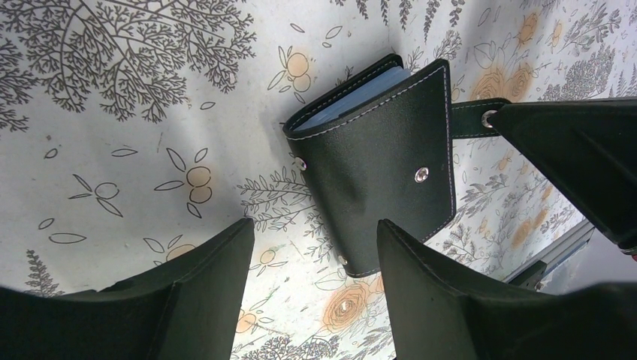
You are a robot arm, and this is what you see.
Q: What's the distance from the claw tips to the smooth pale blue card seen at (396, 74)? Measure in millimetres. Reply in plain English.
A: The smooth pale blue card is located 78 mm from the end effector's fingertips.
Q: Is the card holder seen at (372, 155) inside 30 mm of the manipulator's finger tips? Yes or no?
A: no
